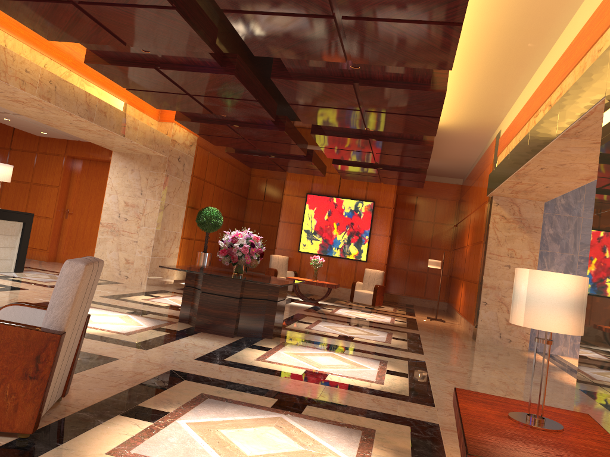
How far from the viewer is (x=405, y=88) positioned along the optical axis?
632 cm

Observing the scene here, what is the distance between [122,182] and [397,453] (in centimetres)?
939

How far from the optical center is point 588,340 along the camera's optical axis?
3805 millimetres

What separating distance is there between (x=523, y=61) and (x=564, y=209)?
3769 mm

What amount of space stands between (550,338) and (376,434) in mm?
1601

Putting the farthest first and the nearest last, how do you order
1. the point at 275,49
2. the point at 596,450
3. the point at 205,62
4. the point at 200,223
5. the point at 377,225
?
the point at 377,225
the point at 200,223
the point at 205,62
the point at 275,49
the point at 596,450

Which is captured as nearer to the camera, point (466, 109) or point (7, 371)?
point (7, 371)

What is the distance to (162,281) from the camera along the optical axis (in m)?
11.7

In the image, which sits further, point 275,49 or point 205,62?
point 205,62

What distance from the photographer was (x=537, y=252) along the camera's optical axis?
31.7ft

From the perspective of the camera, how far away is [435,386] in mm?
5500

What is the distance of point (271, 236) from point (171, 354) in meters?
12.5

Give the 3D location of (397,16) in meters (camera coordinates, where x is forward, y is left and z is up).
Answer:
(4.49, -0.79, 1.63)

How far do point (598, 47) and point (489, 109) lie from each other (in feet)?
15.6

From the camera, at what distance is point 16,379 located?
276 centimetres

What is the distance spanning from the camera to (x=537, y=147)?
247 inches

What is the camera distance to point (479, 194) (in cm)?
1170

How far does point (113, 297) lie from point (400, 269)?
10.3 metres

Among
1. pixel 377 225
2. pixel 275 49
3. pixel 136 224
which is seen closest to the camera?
pixel 275 49

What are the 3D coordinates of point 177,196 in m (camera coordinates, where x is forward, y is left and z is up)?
(11.90, 2.88, 0.24)

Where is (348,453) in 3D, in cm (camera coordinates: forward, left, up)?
(326, -27, -152)

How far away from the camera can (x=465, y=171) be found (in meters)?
15.4

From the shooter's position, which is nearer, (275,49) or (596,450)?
(596,450)
